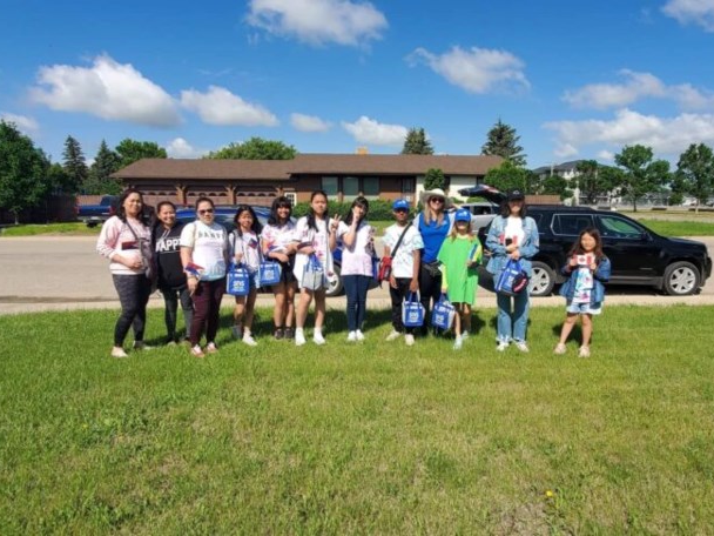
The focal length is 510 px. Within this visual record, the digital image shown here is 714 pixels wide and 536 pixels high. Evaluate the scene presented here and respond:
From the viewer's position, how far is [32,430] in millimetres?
3704

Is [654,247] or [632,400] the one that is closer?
[632,400]

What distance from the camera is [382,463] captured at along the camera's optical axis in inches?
127

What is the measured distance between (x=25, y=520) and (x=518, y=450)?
2.85m

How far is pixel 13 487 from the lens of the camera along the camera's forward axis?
3.01 m

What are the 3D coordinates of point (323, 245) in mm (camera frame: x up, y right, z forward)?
(263, -372, 5883)

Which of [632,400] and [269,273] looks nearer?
[632,400]

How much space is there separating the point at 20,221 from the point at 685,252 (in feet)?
120

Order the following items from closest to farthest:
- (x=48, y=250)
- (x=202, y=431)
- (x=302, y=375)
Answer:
(x=202, y=431)
(x=302, y=375)
(x=48, y=250)

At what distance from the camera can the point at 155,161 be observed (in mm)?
44609

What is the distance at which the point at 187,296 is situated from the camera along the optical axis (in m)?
5.87

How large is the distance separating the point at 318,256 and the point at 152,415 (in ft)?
8.31

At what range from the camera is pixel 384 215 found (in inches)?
1388

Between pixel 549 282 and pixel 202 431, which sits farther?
pixel 549 282

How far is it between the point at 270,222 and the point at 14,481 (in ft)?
11.5

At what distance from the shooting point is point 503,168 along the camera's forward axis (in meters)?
37.7

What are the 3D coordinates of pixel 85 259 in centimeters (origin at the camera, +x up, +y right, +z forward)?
(26, -791, 1539)

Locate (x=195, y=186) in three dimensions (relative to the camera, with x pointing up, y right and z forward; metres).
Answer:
(6.71, -13.18, 42.78)

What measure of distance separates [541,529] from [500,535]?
228 mm

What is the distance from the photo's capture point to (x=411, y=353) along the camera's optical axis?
5465 mm

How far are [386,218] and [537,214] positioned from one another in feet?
85.1

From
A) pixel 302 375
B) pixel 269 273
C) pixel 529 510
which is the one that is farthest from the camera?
pixel 269 273

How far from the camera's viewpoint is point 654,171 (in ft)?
222
